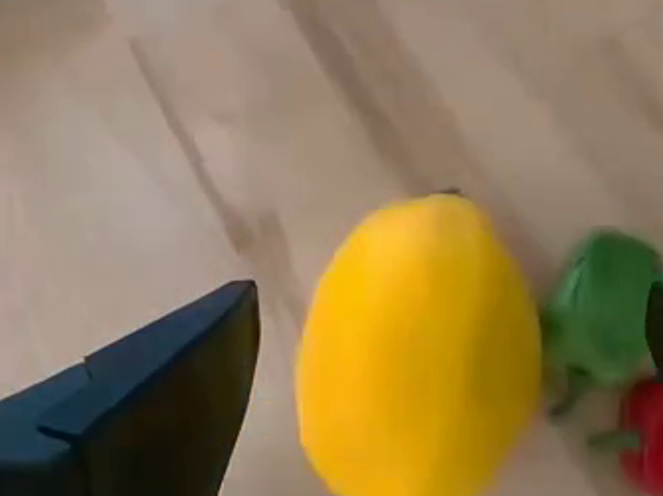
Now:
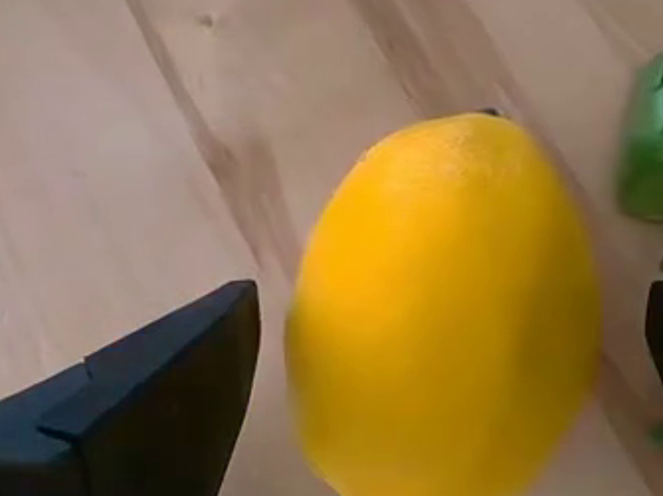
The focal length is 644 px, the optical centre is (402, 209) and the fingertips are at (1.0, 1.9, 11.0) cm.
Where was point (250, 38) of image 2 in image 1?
[263, 134]
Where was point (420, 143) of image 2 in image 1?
[397, 219]
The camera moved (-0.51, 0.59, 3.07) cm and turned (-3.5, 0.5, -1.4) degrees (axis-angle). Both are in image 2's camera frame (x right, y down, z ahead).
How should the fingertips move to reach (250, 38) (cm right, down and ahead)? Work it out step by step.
Match in image 1: (263, 134)
Lens distortion: small
With the camera's turn undone = (263, 134) rotated by (3.5, -0.5, 1.4) degrees = (258, 90)
Shift in y = 90 - 38 = 52 px
Pixels from centre = 90 - 209 = -119 px
Depth = (focal length * move down - pixels from centre * move ahead) / shift = (644 * 0.59 - (-119) * 3.07) / 52 = (379.96 - (-365.33)) / 52 = 745.29 / 52 = 14.3 cm
Right of the camera = (x - centre x) * depth / focal length = (250 - 402) * 14.3 / 644 = -3.4 cm
Down from the camera = (y - centre y) * depth / focal length = (38 - 209) * 14.3 / 644 = -3.8 cm
From the fingertips = (right, down, depth) - fingertips = (-3.4, -3.8, 14.3) - (1.0, 1.9, 11.0) = (-4.4, -5.7, 3.3) cm
Is that point where the fingertips would close? no
